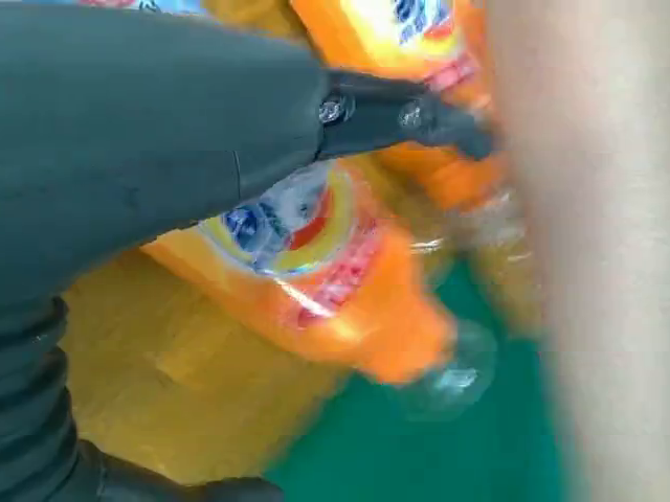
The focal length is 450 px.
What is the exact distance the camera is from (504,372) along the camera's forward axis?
0.32 meters

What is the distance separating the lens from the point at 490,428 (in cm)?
29.9

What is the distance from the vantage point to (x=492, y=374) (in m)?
0.31

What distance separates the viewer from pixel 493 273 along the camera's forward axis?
326mm

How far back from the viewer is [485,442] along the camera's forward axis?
29.4 cm

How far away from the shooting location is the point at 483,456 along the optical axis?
29.1 centimetres

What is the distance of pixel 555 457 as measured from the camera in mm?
335

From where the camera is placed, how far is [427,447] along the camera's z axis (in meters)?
0.27
